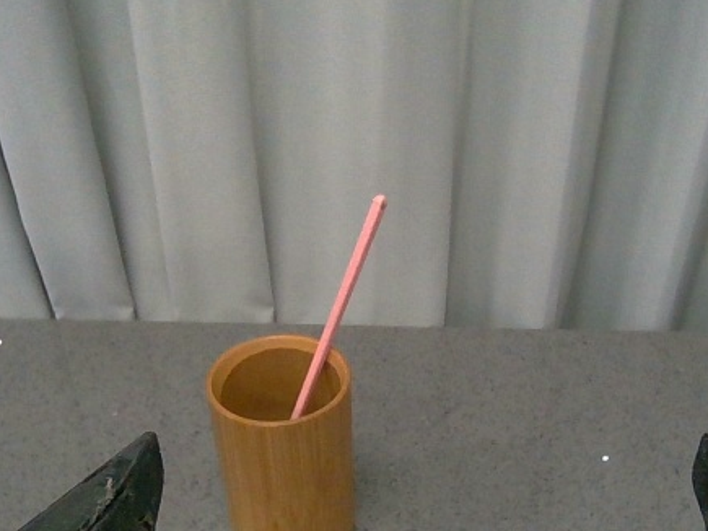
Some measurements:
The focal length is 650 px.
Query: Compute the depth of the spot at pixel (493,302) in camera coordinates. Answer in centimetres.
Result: 65.6 cm
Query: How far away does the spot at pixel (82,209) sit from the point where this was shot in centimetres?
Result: 59.0 cm
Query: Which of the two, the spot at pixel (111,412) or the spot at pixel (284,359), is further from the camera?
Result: the spot at pixel (111,412)
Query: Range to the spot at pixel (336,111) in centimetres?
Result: 55.6 cm
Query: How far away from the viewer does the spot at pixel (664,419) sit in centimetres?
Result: 51.6 cm
